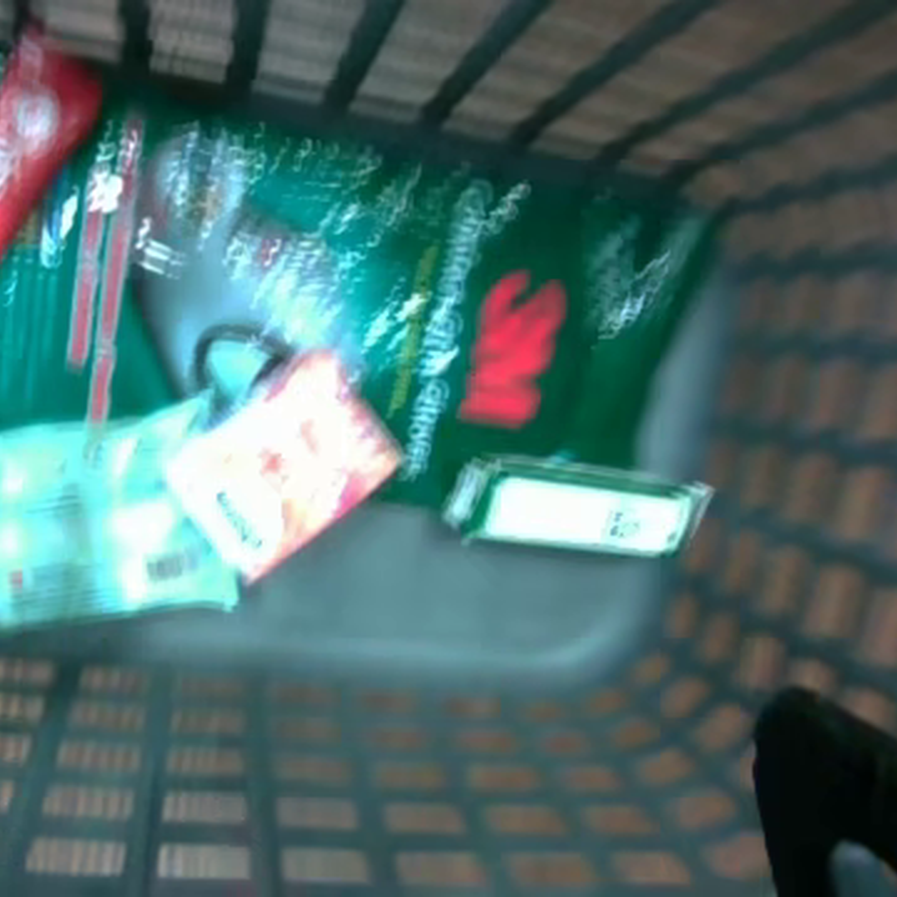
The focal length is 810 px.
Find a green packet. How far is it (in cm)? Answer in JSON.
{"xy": [536, 502], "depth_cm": 31.9}
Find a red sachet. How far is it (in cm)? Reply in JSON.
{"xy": [38, 120], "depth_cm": 27.5}
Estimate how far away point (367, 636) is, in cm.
34.2
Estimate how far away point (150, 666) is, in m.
0.32
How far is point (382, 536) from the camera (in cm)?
33.6
